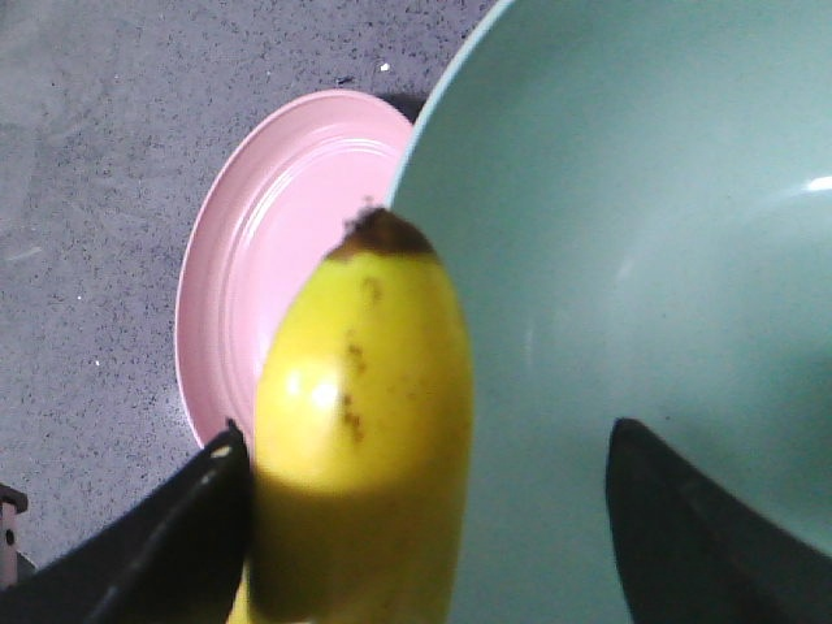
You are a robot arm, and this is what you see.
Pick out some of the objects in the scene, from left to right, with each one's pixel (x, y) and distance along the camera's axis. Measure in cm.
pink plate: [286, 195], 35.8 cm
teal bowl: [628, 206], 20.8 cm

